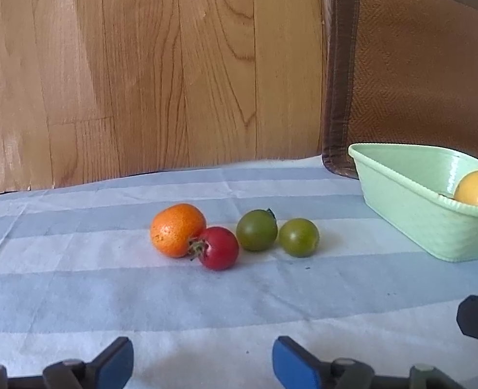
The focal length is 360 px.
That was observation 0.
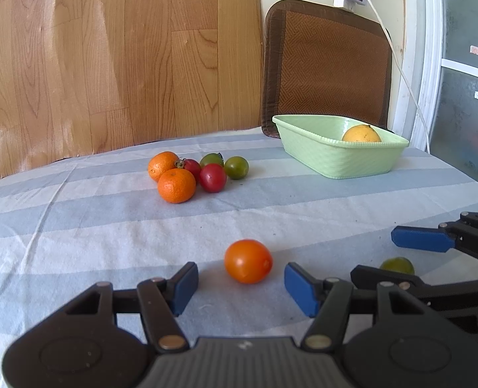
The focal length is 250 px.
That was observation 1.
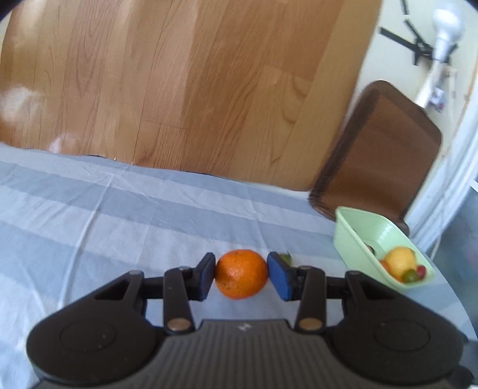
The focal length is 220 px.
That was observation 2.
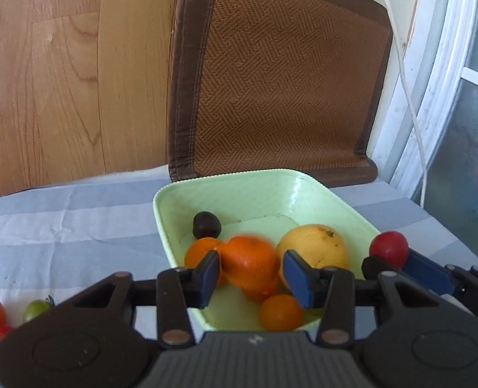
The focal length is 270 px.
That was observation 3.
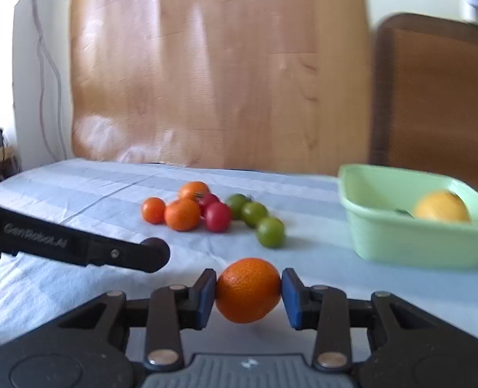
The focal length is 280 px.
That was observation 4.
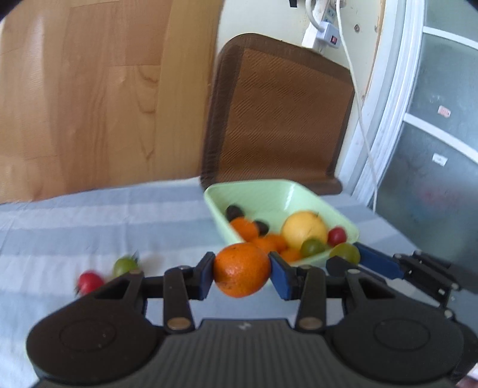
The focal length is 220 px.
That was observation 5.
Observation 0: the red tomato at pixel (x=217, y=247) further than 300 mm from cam No
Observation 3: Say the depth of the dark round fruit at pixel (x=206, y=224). 246 mm
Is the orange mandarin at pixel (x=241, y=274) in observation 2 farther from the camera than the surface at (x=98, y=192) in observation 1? No
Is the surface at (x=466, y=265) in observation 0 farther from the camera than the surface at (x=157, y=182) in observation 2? No
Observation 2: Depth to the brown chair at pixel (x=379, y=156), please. 424 mm
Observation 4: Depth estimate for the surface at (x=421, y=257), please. 205 mm
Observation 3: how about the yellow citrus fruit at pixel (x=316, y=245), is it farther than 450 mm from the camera No
